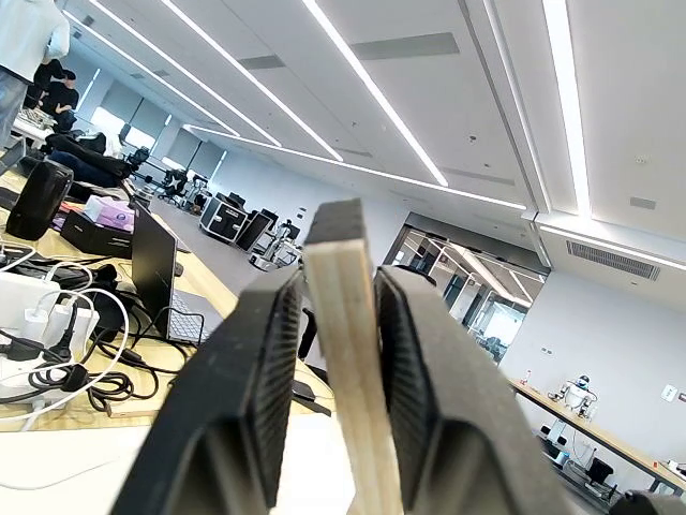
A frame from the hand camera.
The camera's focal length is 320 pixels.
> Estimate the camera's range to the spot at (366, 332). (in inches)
About 3.1 in from the camera.
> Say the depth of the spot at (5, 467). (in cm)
It's roughly 32.7 cm from the lens.
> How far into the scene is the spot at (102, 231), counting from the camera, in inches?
39.2 in from the camera.
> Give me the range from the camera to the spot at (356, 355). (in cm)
8.1 cm.
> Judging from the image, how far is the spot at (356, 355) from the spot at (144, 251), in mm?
Roughly 911 mm.
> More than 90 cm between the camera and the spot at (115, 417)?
No.
